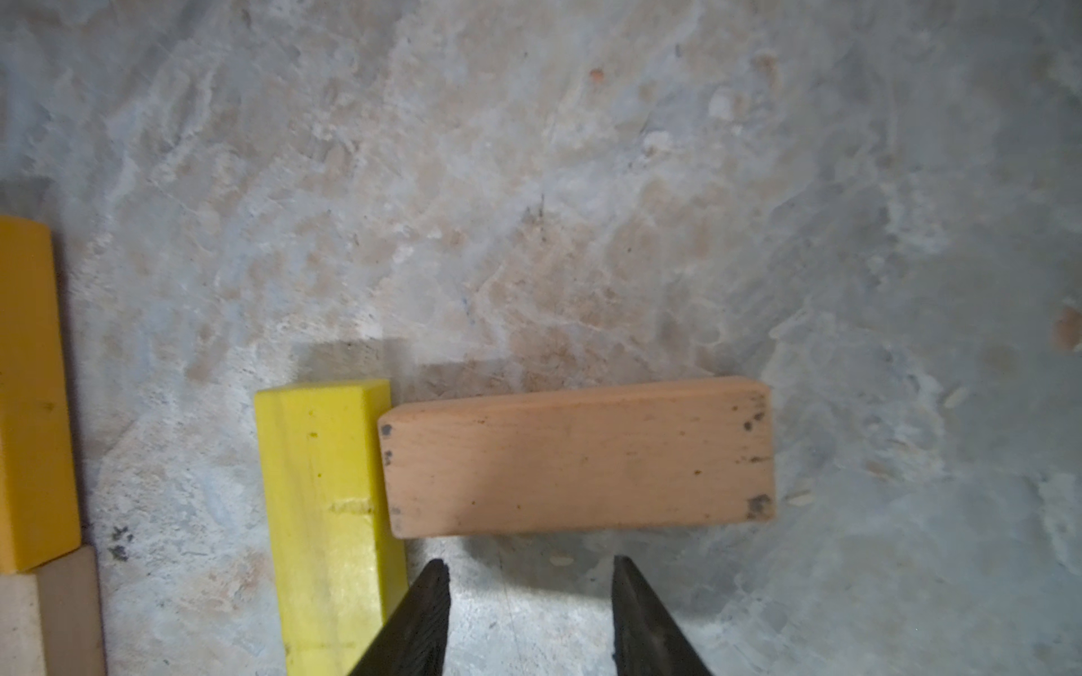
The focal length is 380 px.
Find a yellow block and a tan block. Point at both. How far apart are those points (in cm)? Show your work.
Yellow block: pixel (328, 514), depth ≈ 9.6 cm
Tan block: pixel (579, 460), depth ≈ 8.8 cm
Gap in the image plane ≈ 6.4 cm
Depth gap = 9.6 - 8.8 = 0.8 cm
Total distance = √(gap in the image plane² + depth gap²) = √(6.4² + 0.8²) = 6.4 cm
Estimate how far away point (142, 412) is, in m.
0.116
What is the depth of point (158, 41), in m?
0.106
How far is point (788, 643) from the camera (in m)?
0.101
